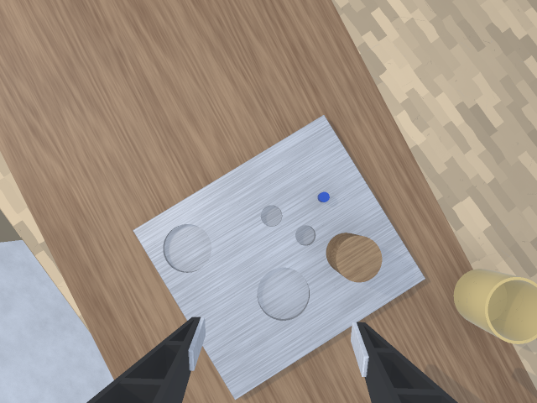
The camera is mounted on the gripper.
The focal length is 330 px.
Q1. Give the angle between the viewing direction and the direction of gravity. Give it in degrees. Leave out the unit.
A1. 2

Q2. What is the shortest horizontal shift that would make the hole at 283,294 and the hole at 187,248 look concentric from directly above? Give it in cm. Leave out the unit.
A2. 9.8

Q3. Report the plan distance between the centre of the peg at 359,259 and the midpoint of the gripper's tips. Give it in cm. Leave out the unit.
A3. 7.3

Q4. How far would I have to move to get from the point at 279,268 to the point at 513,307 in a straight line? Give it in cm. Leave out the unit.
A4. 22.1

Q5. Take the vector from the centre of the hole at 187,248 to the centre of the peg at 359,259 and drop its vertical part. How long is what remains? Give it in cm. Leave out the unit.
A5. 14.8

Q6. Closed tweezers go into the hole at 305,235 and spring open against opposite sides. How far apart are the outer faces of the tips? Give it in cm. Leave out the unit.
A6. 1.9

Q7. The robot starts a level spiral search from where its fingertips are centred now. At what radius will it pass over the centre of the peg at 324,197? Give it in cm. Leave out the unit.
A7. 8.3

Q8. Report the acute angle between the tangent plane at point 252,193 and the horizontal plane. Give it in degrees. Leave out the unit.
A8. 0

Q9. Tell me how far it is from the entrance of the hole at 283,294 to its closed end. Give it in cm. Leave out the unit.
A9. 0.5

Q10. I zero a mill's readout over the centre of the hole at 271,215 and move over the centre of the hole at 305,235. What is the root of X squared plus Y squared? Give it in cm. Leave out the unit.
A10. 3.7

